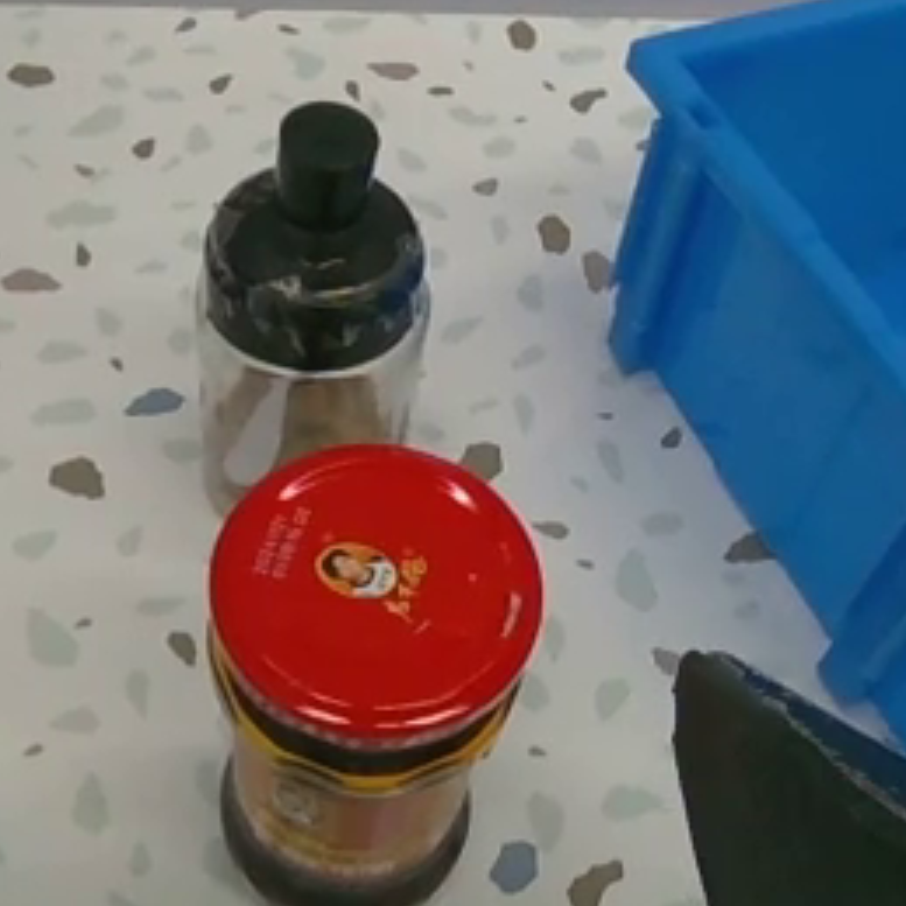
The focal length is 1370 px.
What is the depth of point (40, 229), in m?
0.504
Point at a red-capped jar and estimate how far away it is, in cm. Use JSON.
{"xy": [372, 638], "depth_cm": 25.8}
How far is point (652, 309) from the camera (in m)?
0.442
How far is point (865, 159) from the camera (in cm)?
46.8
